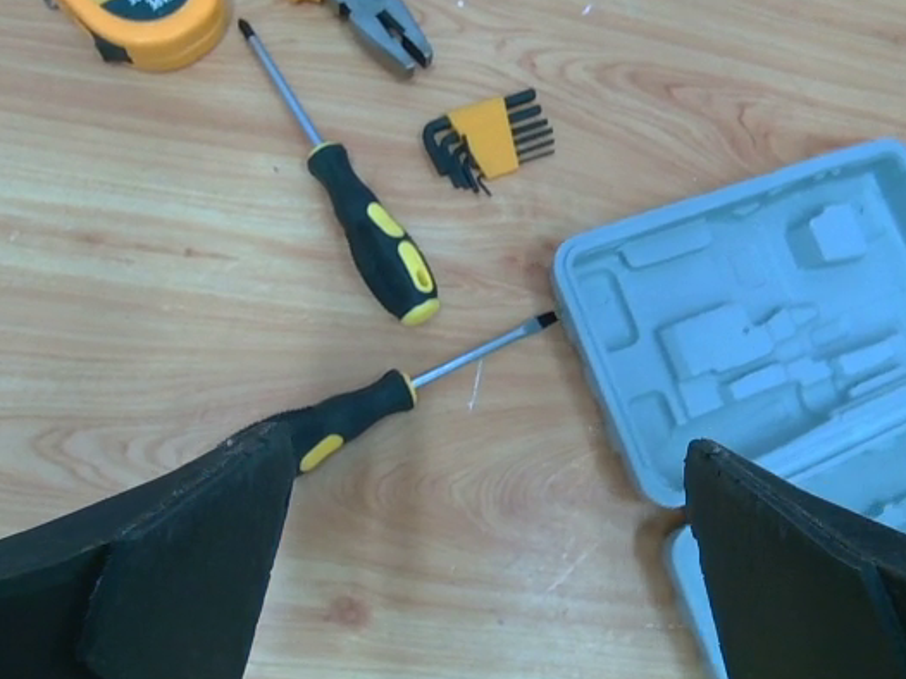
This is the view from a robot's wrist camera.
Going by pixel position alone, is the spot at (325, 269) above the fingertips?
Yes.
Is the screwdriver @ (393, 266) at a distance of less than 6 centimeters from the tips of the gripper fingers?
No
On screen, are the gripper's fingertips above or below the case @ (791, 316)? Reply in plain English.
In the picture, the gripper's fingertips are below the case @ (791, 316).
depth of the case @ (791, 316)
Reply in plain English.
Roughly 31.5 centimeters.
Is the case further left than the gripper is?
No
